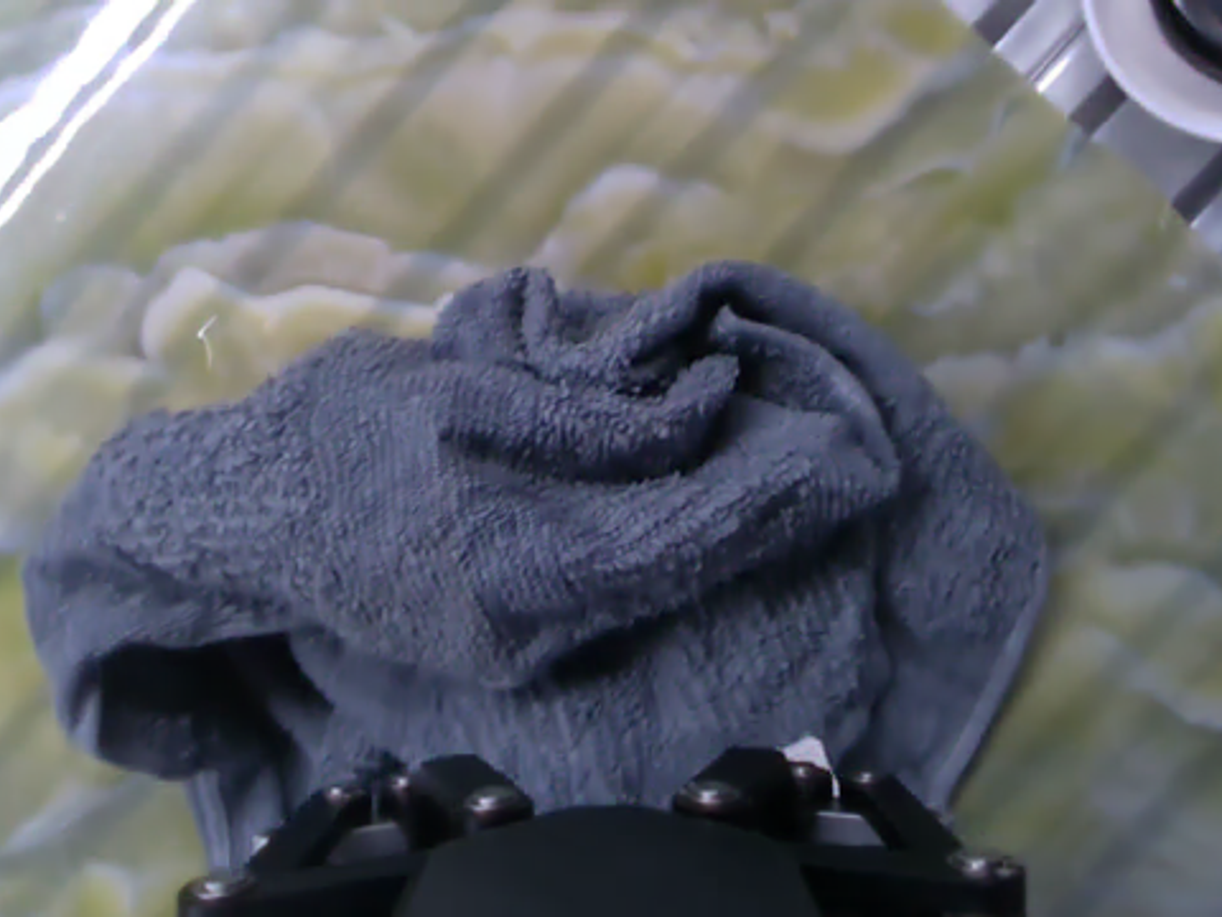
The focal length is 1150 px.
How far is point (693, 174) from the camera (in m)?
0.353
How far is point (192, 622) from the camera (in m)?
0.298
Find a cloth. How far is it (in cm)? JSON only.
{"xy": [591, 538], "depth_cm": 26.7}
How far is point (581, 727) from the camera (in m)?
0.302
